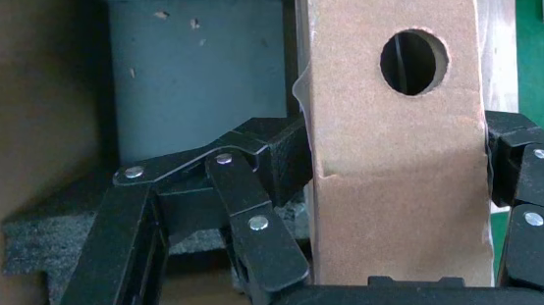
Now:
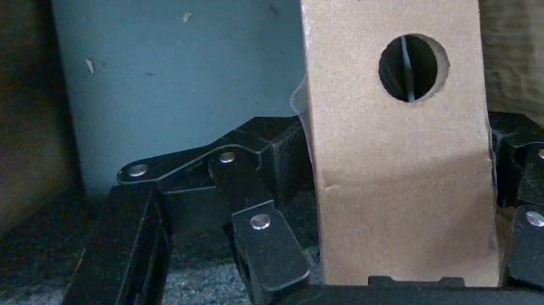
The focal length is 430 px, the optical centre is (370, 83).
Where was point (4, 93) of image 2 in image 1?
[71, 90]
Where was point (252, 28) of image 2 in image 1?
[249, 53]
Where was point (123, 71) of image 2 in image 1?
[154, 78]
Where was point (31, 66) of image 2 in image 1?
[89, 72]
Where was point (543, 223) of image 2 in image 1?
on the gripper
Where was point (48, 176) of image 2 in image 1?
[93, 152]
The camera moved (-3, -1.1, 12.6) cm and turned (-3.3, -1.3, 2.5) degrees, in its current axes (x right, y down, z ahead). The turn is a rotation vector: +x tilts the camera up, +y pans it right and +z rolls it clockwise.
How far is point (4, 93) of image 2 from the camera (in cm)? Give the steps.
Match in image 1: (71, 90)
Lens distortion: small
Without the rotation = (71, 90) rotated by (3.3, 1.3, -2.5) degrees = (85, 78)
Disparity in x = 85 - 4 = 81 px
Pixels from centre = 85 - 370 = -285 px
Depth = (focal length * move right - pixels from centre * move ahead) / disparity = (430 * (-3) - (-285) * 12.6) / 81 = (-1290 - (-3591)) / 81 = 2301 / 81 = 28.4 cm
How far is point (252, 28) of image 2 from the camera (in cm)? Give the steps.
Match in image 1: (249, 53)
Lens distortion: small
Without the rotation = (249, 53) rotated by (3.3, 1.3, -2.5) degrees = (257, 33)
Disparity in x = 257 - 252 = 5 px, too small to triangulate
Estimated depth ≈ 31.2 cm
